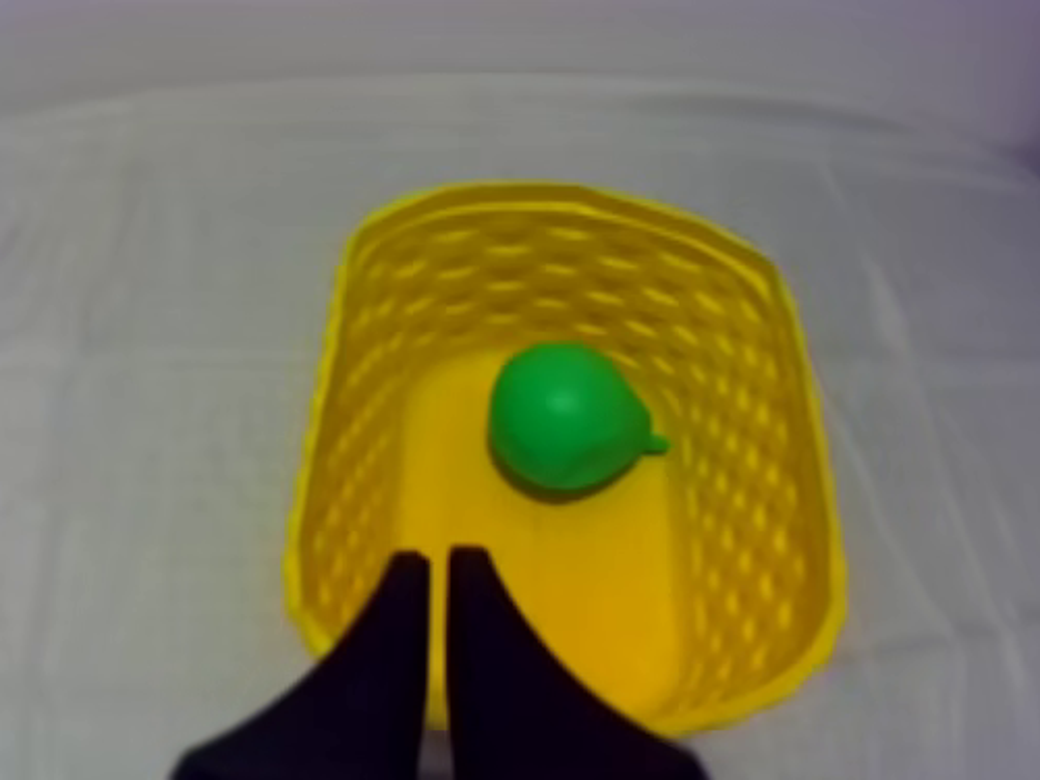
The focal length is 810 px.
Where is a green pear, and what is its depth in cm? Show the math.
Pixel: (573, 420)
Opposite edges: (521, 353), (601, 486)
Size in the image = √((601 - 521)² + (486 - 353)²) = 155 px
Actual size ≈ 6.8 cm
Depth = focal length × actual size / size in the image = 810 × 6.8 / 155 = 35.5 cm
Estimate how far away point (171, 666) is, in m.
0.296
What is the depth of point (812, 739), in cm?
30.3
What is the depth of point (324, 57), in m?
0.498
